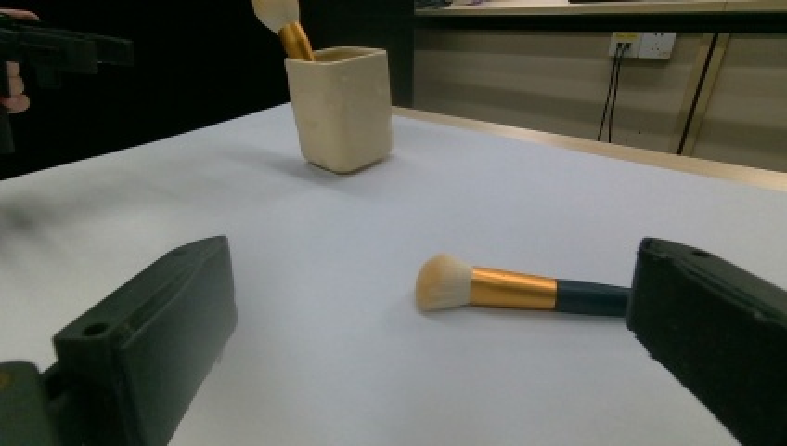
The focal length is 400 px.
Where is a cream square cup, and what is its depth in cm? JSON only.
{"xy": [340, 84], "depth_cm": 35.8}
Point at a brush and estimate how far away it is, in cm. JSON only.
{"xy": [455, 283], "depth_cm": 22.1}
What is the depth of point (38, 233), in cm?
34.3
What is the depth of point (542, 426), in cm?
16.6
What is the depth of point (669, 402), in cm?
17.1
